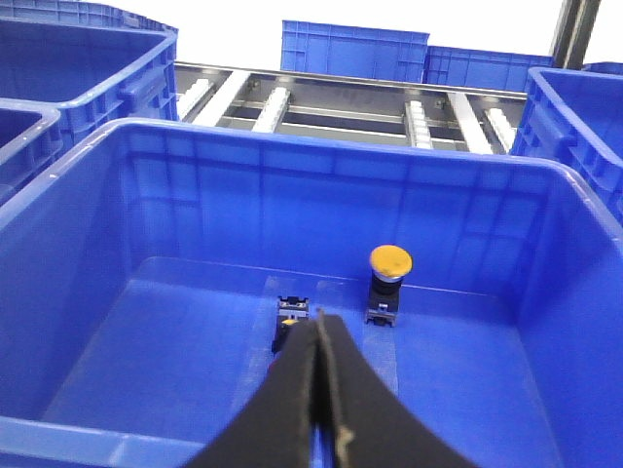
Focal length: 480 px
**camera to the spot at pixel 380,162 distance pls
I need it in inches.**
16.9

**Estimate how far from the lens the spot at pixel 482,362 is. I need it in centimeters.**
43.0

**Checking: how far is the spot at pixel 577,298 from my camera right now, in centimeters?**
36.4

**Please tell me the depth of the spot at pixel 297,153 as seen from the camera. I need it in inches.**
17.0

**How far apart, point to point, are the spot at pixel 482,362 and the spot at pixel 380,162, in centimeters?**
20.1

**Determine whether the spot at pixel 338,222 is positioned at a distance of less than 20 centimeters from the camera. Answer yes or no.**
no

